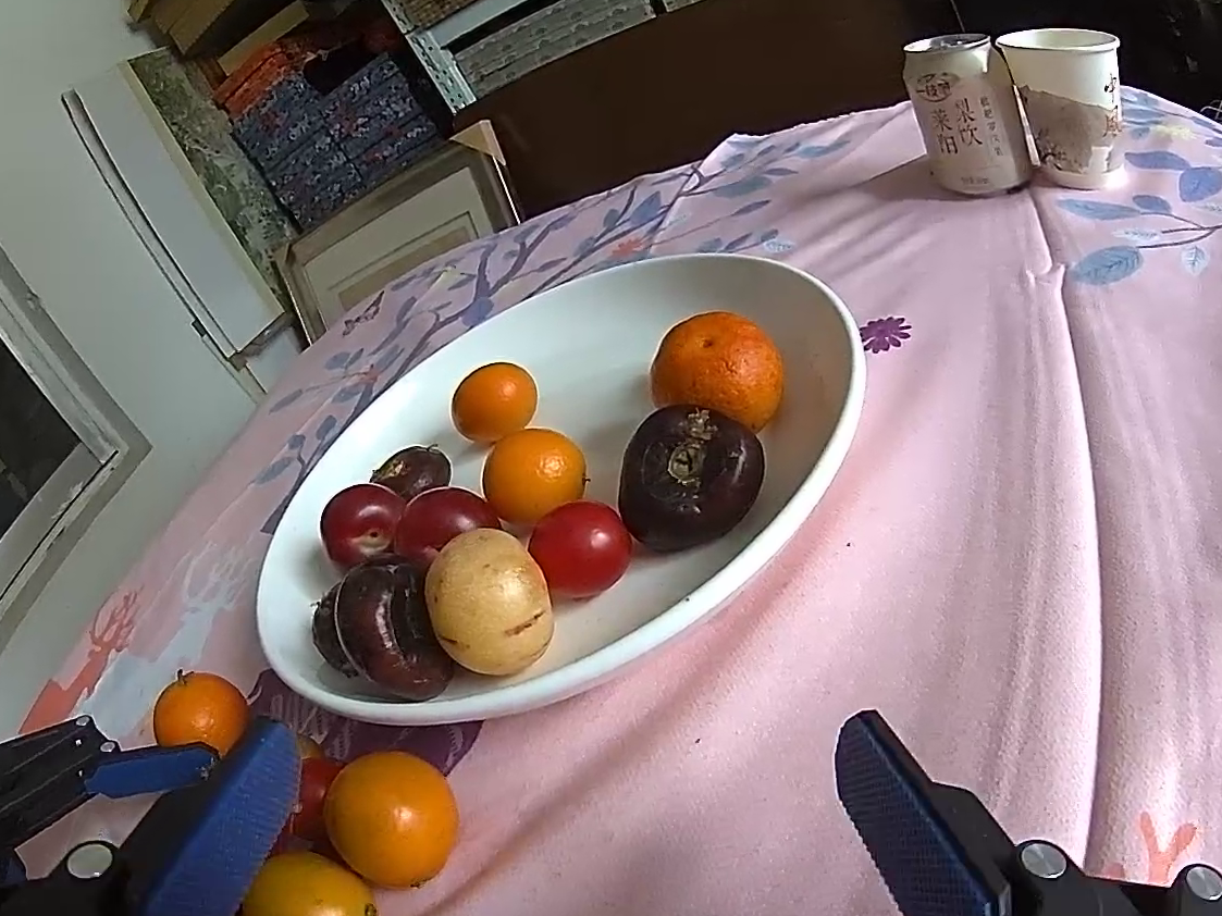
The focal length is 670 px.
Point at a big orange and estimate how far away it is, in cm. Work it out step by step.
Position in the image: (718, 361)
Edge pixels: (658, 350), (784, 382)
Size in the image = sqrt((784 - 658)^2 + (382 - 350)^2) = 130 px
Physical size ≈ 4.3 cm
Distance = focal length * physical size / size in the image = 670 * 4.3 / 130 = 22.2 cm
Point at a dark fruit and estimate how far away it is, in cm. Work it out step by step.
Position in the image: (694, 465)
Edge pixels: (620, 478), (763, 478)
Size in the image = 763 - 620 = 143 px
Physical size ≈ 4.3 cm
Distance = focal length * physical size / size in the image = 670 * 4.3 / 143 = 20.1 cm
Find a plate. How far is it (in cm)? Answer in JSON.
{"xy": [585, 337], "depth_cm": 33.1}
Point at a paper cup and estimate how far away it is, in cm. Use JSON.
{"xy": [1063, 97], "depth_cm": 21.5}
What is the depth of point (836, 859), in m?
0.125
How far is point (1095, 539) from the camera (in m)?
0.138
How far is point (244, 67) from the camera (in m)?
1.194
